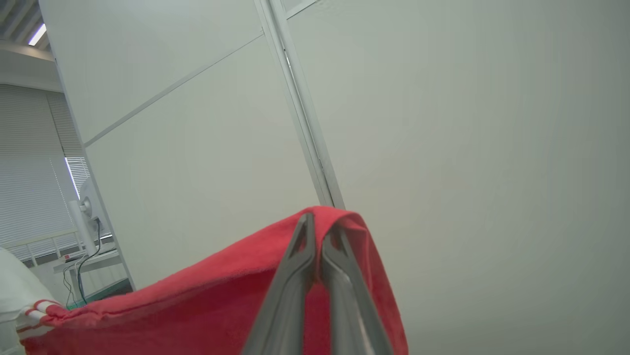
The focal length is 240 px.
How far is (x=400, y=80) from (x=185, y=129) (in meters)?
0.702

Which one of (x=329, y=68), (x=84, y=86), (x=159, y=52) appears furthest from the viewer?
(x=84, y=86)

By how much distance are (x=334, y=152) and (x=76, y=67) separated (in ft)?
3.692

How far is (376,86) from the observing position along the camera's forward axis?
0.618 metres

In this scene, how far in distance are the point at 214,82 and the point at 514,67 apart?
802 mm

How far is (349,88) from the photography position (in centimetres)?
64.2

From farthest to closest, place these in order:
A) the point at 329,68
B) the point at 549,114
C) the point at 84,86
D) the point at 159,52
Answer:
the point at 84,86, the point at 159,52, the point at 329,68, the point at 549,114

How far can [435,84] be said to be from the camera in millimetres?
572

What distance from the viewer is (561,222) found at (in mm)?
525

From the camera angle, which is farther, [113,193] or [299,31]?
[113,193]

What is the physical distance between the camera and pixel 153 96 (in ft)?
2.790

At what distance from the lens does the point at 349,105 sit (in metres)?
0.649

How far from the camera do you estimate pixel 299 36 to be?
66.7 cm

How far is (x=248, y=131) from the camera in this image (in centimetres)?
75.3

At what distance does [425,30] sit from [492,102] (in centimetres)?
22.7

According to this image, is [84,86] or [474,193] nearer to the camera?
[474,193]

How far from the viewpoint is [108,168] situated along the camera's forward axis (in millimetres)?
1005

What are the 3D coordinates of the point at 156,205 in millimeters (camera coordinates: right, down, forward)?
(-615, 34, 935)

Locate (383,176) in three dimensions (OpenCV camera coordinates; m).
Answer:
(0.182, -0.054, 0.649)

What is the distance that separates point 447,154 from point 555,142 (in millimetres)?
217

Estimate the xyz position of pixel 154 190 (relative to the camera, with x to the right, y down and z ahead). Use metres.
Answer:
(-0.618, -0.025, 0.928)

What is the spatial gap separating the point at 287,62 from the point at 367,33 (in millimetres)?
223

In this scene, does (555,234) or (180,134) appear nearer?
(555,234)
